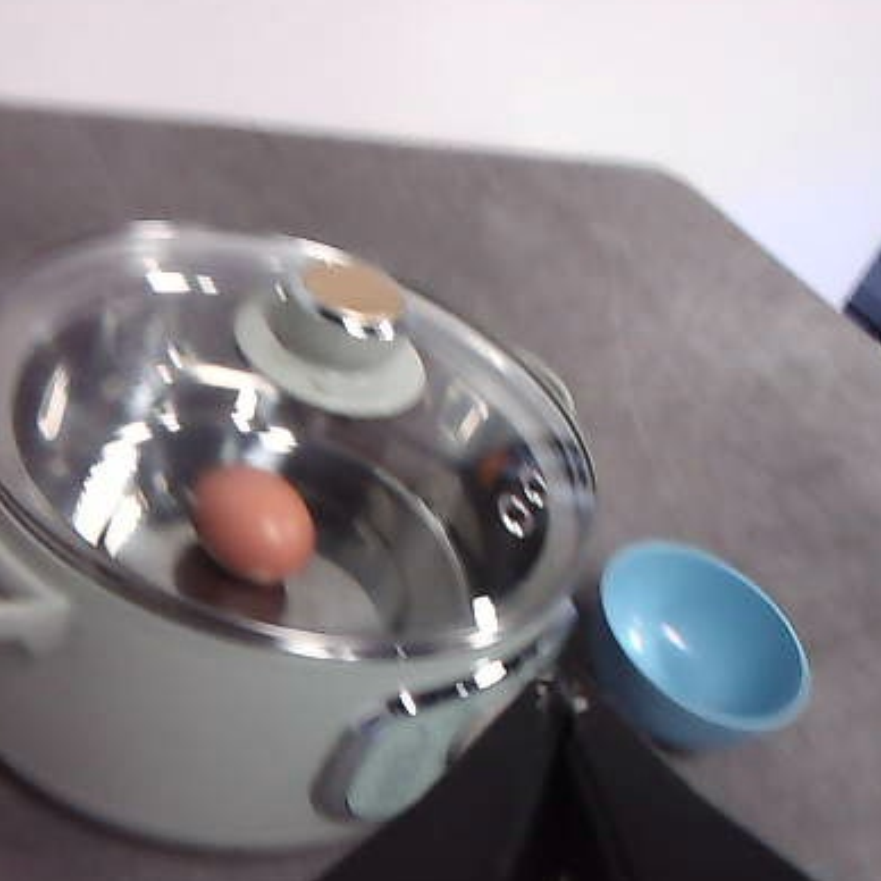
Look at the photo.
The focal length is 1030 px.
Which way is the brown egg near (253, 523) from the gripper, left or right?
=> left
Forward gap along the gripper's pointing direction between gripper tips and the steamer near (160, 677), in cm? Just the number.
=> 15.6
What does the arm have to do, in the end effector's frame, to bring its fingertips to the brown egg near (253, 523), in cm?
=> left by 12.3, then down by 8.3, then forward by 26.9
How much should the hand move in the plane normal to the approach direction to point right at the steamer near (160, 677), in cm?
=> left by 11.9, then down by 8.7
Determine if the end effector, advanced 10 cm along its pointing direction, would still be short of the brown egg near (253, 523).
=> Yes
